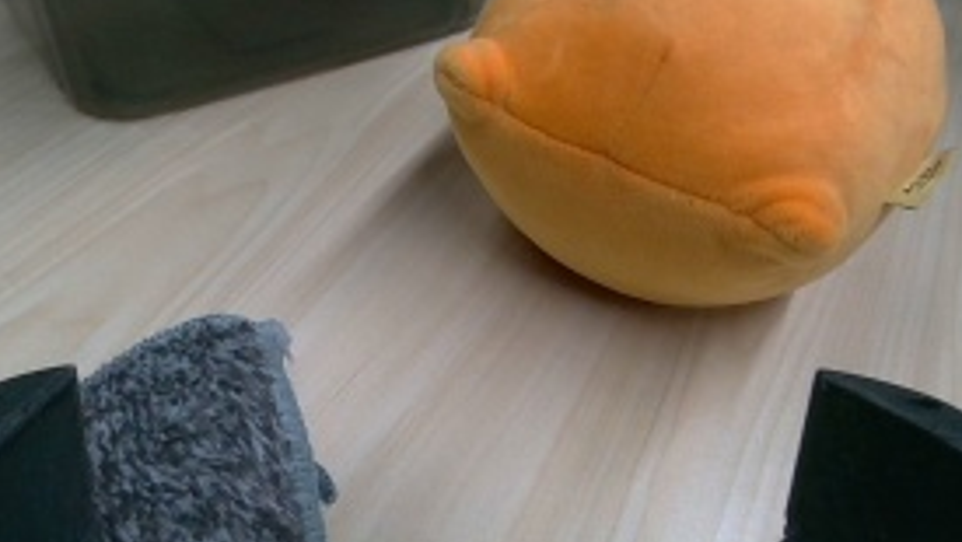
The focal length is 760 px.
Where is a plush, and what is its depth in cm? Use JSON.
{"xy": [694, 78], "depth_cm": 17.6}
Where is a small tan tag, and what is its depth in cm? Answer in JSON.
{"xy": [914, 194], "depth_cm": 19.0}
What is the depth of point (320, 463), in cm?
19.8
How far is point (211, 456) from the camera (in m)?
0.13
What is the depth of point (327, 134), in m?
0.29
